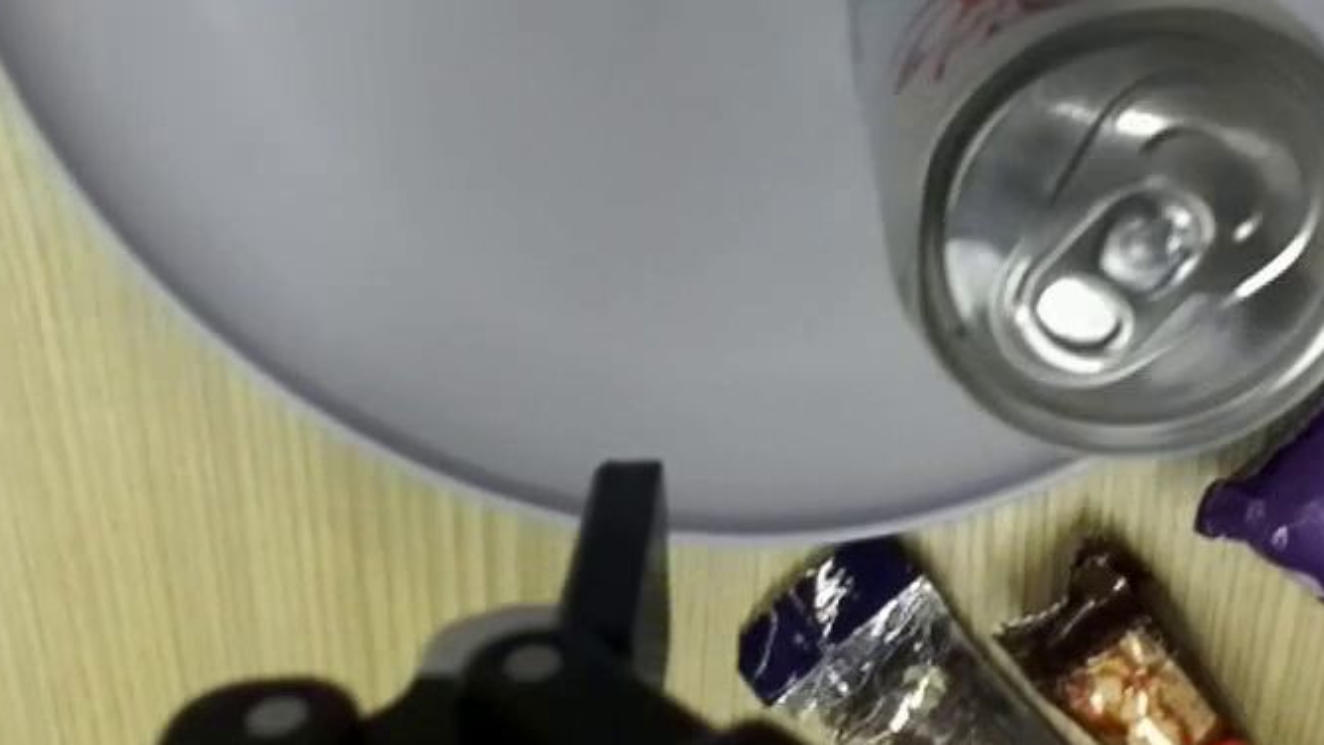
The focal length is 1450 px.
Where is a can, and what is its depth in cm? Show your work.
Pixel: (1136, 183)
Edges: (910, 316), (1297, 19)
Apparent size = √((1297 − 910)² + (316 − 19)²) = 488 px
True size ≈ 5.2 cm
Distance = focal length × true size ÷ apparent size = 1450 × 5.2 ÷ 488 = 15.5 cm
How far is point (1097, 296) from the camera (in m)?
0.16
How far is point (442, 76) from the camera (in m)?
0.26
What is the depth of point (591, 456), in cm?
28.6
